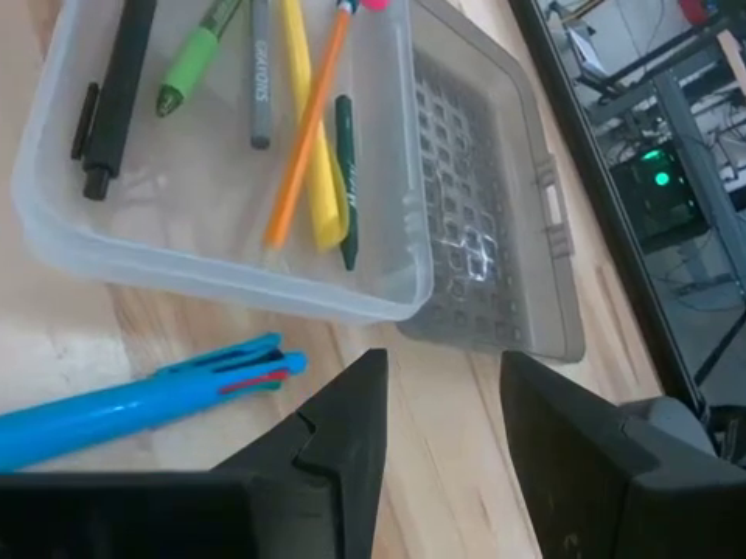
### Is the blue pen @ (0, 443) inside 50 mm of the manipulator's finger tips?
no

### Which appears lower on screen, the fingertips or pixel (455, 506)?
pixel (455, 506)

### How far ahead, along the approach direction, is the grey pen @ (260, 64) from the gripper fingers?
136 mm

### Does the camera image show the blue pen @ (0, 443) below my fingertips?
yes

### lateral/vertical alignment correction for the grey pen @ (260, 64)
69 mm to the left, 68 mm up

